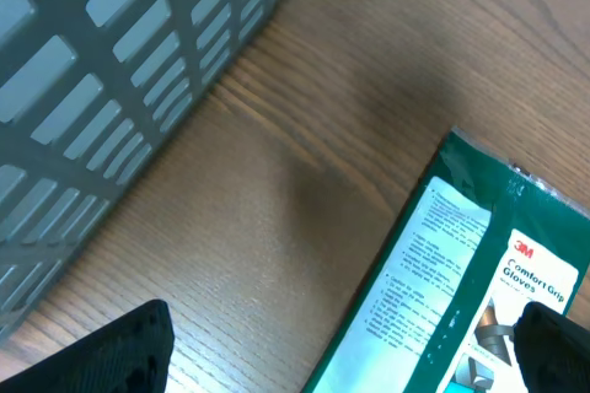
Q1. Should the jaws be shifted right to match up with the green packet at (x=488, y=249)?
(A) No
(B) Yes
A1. B

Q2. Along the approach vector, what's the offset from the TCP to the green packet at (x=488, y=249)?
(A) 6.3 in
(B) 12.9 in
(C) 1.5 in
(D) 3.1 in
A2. A

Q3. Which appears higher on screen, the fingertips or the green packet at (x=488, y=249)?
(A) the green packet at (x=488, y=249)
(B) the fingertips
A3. A

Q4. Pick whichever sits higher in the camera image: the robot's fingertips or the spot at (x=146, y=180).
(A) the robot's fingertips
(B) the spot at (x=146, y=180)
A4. B

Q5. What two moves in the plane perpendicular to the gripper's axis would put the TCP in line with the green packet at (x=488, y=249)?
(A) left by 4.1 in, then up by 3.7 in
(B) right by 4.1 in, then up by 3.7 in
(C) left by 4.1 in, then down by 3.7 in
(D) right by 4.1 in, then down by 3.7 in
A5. D

